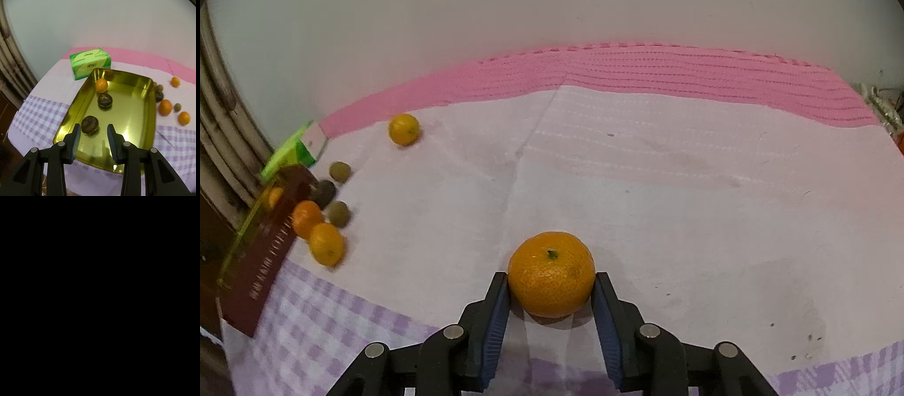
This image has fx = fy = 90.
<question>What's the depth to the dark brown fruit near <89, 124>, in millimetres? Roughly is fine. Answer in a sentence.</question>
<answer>Along the camera's viewing axis, the dark brown fruit near <89, 124> is 183 mm out.</answer>
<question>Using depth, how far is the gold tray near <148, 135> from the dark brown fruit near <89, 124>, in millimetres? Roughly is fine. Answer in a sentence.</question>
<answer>Measured in 3D, the distance from the gold tray near <148, 135> to the dark brown fruit near <89, 124> is 129 mm.</answer>
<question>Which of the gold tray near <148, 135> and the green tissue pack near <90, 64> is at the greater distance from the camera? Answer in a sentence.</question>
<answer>Out of the gold tray near <148, 135> and the green tissue pack near <90, 64>, the one further from the camera is the green tissue pack.</answer>
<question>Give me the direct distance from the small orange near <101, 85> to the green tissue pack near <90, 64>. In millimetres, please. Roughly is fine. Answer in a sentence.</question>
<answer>The vector from the small orange near <101, 85> to the green tissue pack near <90, 64> has a length of 89 mm.</answer>
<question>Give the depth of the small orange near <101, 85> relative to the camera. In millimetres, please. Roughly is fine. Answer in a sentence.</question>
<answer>Along the camera's viewing axis, the small orange near <101, 85> is 248 mm out.</answer>
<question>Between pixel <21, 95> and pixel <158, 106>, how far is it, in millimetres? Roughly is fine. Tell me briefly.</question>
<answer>Between pixel <158, 106> and pixel <21, 95>, the distance is 1166 mm.</answer>
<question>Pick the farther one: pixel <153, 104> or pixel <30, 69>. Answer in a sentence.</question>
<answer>Out of pixel <153, 104> and pixel <30, 69>, the one further from the camera is pixel <30, 69>.</answer>
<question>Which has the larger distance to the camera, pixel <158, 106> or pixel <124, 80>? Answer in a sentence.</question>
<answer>Of pixel <158, 106> and pixel <124, 80>, the camera is farther from pixel <124, 80>.</answer>
